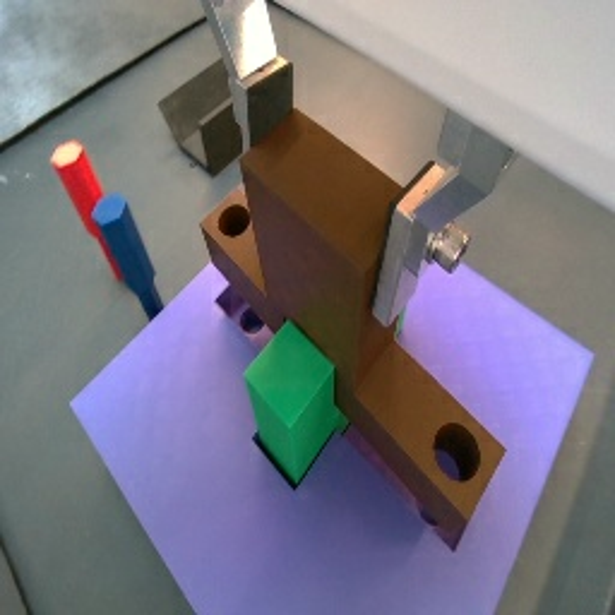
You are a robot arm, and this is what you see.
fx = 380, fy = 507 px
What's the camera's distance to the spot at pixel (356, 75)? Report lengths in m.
0.484 m
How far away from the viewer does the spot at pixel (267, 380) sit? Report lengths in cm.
16.7 cm
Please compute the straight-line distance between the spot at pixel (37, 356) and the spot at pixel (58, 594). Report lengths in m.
0.149 m
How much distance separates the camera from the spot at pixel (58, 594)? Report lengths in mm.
232 mm
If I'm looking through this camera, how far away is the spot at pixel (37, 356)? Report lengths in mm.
313 mm
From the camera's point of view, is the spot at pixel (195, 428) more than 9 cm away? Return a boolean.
true
